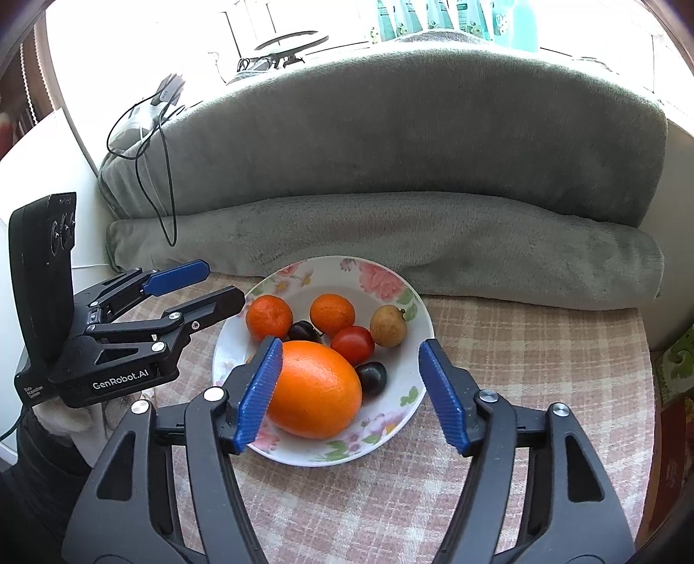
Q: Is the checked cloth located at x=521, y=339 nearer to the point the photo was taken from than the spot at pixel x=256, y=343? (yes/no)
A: Yes.
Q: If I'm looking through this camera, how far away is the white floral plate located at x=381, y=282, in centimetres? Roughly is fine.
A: 22
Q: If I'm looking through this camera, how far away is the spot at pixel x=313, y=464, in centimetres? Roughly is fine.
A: 13
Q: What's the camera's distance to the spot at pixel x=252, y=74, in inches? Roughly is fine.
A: 9
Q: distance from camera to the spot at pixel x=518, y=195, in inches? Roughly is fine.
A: 7
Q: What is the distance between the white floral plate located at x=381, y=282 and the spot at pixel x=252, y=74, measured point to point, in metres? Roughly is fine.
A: 0.27
